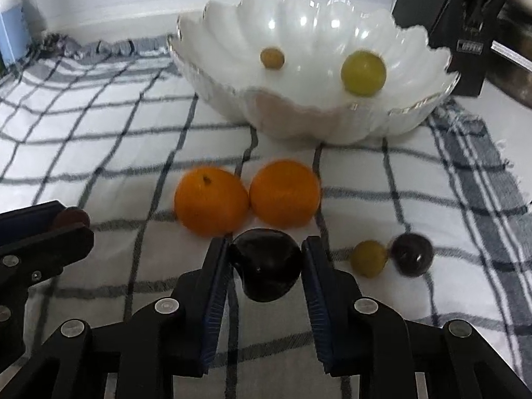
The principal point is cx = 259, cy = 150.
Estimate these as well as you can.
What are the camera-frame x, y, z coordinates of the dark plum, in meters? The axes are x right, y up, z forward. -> (0.000, -0.038, 0.113)
